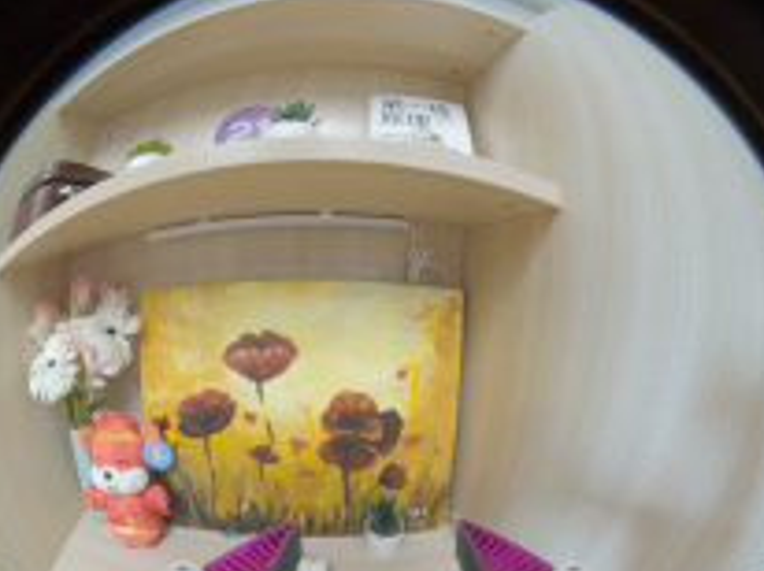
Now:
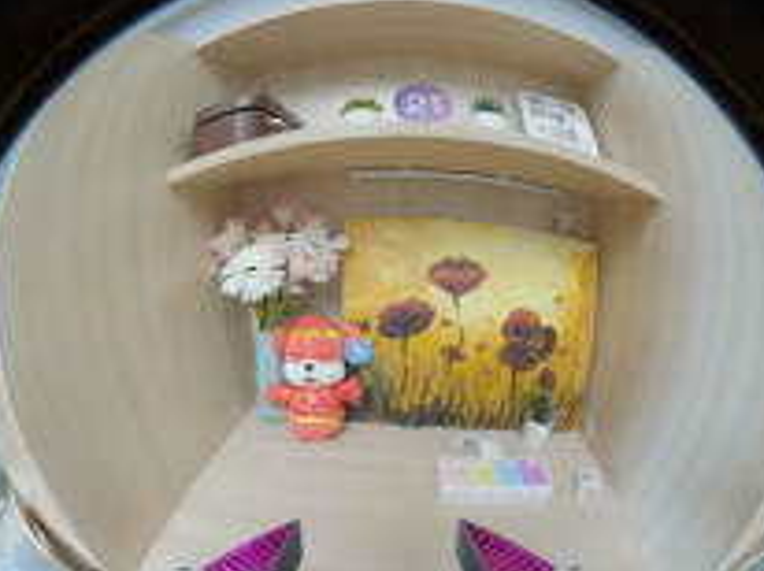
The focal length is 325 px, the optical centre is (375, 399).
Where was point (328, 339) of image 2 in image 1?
[124, 442]
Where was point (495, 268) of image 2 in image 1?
[310, 341]
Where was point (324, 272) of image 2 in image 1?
[114, 363]
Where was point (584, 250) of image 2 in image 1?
[442, 300]
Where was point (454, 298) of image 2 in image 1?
[257, 385]
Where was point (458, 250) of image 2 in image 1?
[261, 322]
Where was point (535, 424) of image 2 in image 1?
[377, 536]
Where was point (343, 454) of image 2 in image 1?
[159, 567]
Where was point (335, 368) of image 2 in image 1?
[135, 476]
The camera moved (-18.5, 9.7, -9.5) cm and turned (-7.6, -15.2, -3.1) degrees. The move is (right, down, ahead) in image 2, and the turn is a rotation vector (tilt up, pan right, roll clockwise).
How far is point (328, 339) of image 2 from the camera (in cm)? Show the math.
Same point in image 1: (124, 442)
Lens distortion: too large to triangulate
Depth by eye ≈ 56.1 cm
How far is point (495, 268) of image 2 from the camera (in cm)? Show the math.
Same point in image 1: (310, 341)
Lens distortion: too large to triangulate
Depth by eye ≈ 52.7 cm
